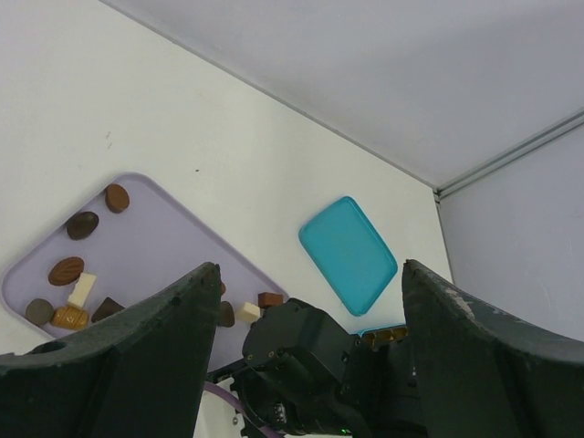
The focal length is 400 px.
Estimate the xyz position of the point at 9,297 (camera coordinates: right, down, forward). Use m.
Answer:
(-0.271, 0.076, 0.392)

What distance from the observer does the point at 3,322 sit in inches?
15.09

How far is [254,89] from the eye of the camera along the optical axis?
2.500 feet

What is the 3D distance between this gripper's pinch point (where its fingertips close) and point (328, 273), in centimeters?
52.8

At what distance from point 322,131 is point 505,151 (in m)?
0.483

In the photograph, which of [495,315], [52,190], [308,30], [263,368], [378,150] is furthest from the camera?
[378,150]

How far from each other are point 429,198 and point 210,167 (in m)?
0.632

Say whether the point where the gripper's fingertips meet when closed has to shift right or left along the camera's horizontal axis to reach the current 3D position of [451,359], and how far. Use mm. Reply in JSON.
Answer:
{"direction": "right", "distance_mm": 32}

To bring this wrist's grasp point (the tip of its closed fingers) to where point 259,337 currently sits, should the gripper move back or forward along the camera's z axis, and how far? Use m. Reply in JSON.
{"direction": "forward", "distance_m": 0.144}

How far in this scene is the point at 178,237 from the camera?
52.8cm

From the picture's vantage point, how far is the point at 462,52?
0.727 m

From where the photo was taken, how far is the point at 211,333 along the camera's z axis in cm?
13.5

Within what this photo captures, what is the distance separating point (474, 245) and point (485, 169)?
205 mm

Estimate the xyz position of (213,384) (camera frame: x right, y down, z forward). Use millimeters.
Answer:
(-67, 143, 343)

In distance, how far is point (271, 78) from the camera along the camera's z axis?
2.574 feet

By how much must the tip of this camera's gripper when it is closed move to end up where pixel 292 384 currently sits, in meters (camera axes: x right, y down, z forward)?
(-0.006, 0.099, 0.131)

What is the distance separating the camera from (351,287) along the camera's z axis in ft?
2.263

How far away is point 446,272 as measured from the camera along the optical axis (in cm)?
91.4

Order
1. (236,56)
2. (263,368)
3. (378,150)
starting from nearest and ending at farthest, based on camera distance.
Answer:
(263,368)
(236,56)
(378,150)

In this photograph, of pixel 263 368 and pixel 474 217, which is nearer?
pixel 263 368

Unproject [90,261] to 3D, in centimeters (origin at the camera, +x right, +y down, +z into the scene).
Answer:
(-22.3, 4.7, 44.9)

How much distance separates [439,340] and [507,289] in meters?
0.915

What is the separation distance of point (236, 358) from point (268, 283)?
0.118 metres

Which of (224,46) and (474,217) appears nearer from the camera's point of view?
(224,46)

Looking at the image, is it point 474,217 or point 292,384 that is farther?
point 474,217

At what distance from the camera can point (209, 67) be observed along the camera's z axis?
28.02 inches

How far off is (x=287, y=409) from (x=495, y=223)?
829mm
